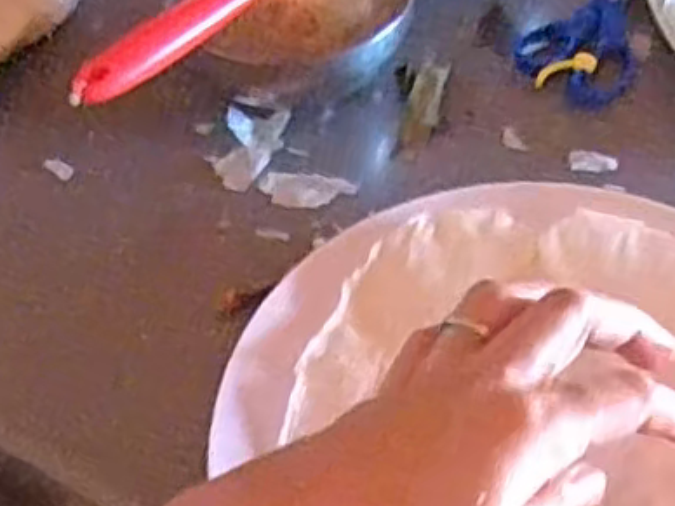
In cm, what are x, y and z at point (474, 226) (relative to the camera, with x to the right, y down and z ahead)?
(5.6, -1.0, 43.6)

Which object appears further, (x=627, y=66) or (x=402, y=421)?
(x=627, y=66)

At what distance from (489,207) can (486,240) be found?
1.6cm

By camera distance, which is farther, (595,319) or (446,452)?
(595,319)

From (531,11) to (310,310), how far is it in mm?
231

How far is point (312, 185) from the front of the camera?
1.551 feet

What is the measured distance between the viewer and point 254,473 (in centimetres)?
29.0

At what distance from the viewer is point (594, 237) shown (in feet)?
1.42

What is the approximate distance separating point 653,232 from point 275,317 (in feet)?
0.51

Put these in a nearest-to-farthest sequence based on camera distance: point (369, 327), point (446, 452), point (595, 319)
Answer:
1. point (446, 452)
2. point (595, 319)
3. point (369, 327)

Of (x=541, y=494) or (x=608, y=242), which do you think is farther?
(x=608, y=242)

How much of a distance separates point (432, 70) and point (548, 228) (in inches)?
4.24

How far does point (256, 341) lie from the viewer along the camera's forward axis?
404 mm

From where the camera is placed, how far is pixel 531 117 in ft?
1.64

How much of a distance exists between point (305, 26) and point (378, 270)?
0.525 ft

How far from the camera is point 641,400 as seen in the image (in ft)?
0.99

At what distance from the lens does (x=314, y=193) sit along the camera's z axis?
47.1 centimetres

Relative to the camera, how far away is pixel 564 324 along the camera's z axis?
1.058ft

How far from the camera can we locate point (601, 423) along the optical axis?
0.29 meters

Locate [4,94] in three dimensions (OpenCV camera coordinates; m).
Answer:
(-0.157, -0.074, 0.498)

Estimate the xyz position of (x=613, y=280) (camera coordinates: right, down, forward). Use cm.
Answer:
(11.0, 1.2, 42.3)

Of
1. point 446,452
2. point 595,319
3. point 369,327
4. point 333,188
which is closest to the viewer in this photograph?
point 446,452

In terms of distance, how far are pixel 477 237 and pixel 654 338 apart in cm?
10.7
